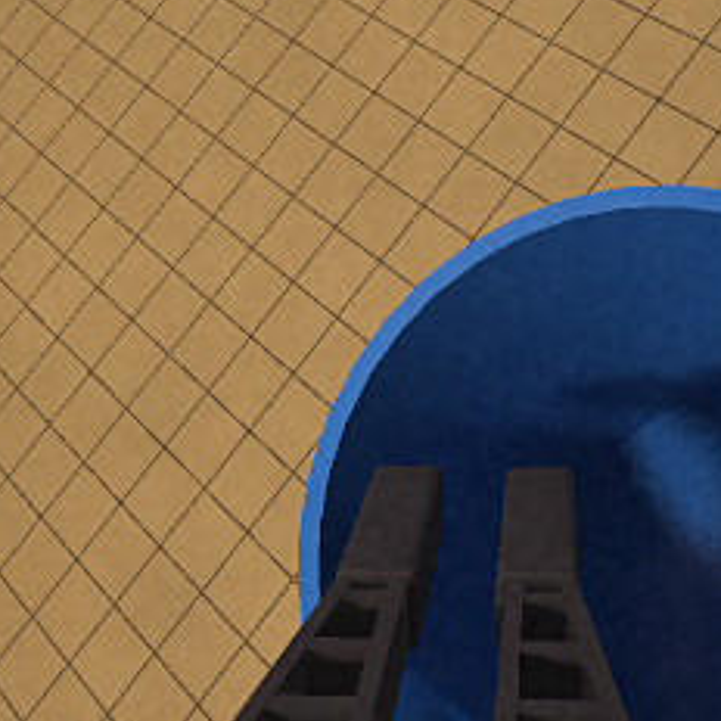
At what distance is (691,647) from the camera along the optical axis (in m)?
0.197

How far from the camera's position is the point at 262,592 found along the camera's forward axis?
0.833 feet

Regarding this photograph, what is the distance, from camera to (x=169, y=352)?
0.952ft

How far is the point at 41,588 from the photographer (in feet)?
0.941

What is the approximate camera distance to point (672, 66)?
0.787ft

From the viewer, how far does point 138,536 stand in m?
0.277

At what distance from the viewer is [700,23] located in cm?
23.9

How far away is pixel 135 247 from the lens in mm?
308
